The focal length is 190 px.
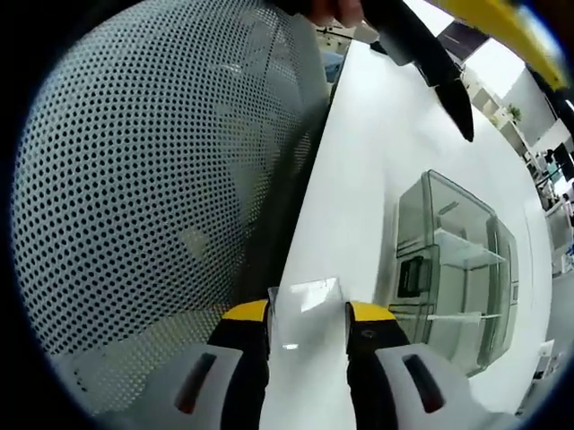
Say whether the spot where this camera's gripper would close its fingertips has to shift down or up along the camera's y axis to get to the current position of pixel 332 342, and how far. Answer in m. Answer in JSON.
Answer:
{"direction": "down", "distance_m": 0.031}

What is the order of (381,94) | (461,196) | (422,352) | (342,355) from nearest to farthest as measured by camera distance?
1. (422,352)
2. (342,355)
3. (461,196)
4. (381,94)

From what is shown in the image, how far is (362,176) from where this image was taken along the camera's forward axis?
6.45 inches

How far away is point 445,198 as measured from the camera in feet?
0.445

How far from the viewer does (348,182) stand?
159 millimetres

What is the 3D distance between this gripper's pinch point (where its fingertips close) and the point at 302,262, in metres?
0.026

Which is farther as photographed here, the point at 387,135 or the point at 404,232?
the point at 387,135

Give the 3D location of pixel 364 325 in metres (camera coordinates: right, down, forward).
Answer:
(0.030, 0.051, 0.075)

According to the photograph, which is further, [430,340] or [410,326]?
[430,340]

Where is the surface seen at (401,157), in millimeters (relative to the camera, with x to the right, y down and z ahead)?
(112, -67, 184)

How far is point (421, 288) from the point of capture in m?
0.094

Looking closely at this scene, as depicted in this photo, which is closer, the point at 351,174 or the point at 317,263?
the point at 317,263

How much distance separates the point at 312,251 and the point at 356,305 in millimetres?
49

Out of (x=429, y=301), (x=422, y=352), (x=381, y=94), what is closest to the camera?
(x=422, y=352)

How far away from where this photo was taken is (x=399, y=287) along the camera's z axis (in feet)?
0.382

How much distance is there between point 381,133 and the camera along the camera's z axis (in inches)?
7.70

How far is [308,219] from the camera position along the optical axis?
14.1 centimetres

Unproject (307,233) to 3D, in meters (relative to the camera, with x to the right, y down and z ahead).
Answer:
(0.004, 0.012, 0.137)

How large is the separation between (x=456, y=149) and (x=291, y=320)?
34.8 cm

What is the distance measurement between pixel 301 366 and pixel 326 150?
181 mm

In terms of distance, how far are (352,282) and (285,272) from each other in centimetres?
4.8

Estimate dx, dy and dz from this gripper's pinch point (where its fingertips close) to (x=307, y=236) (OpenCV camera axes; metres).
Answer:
(-0.007, -0.042, 0.008)

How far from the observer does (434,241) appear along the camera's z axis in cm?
9.7

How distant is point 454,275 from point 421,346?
5.54 inches

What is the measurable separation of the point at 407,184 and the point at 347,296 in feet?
0.412

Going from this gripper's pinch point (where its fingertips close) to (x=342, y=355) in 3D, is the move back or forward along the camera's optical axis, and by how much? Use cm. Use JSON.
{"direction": "back", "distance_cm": 2.3}

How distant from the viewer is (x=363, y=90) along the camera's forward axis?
0.768 ft
